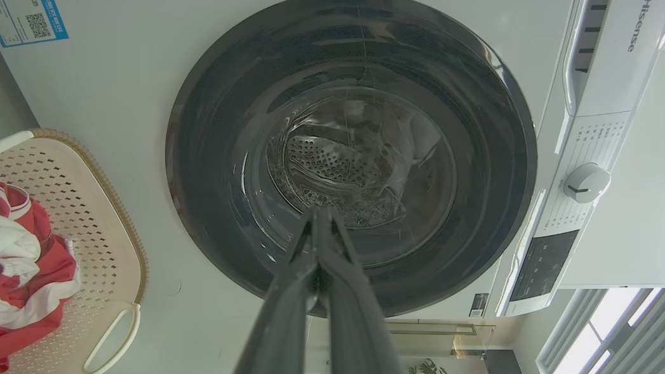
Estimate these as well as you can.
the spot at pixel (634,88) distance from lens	36.7 centimetres
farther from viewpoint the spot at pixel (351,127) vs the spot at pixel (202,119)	The spot at pixel (351,127)
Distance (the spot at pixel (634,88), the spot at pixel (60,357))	78.6 centimetres
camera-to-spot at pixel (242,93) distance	36.6 centimetres
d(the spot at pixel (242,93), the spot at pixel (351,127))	15.3 centimetres
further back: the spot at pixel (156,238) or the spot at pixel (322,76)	The spot at pixel (156,238)
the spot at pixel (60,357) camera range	35.5 centimetres
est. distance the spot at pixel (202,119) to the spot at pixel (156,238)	25.2 centimetres
